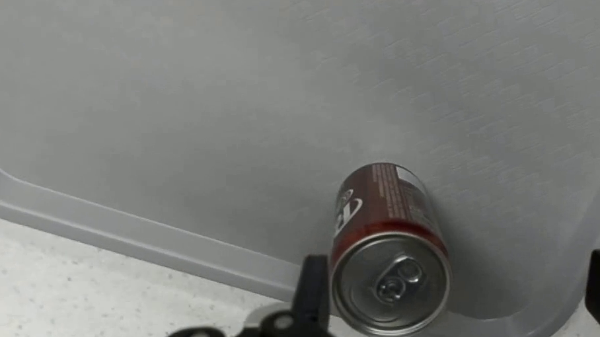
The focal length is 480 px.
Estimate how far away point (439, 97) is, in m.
0.285
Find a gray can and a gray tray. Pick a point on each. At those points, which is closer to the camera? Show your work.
Gray can: pixel (391, 269), depth: about 20.8 cm
Gray tray: pixel (176, 109), depth: about 28.4 cm
Compare the depths: 20.8 < 28.4
Answer: gray can
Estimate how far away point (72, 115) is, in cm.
28.5
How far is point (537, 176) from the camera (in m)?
0.305
